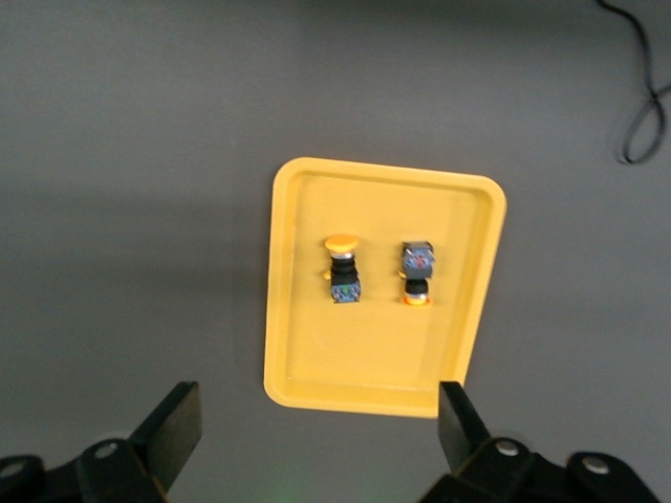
Need the closer of the yellow tray and the yellow button at (341, 243) to the camera.
[A] the yellow tray
[B] the yellow button
Answer: B
need width of the yellow tray
[A] 18.7 inches
[B] 3.4 inches
[C] 5.9 inches
[D] 10.5 inches
Answer: D
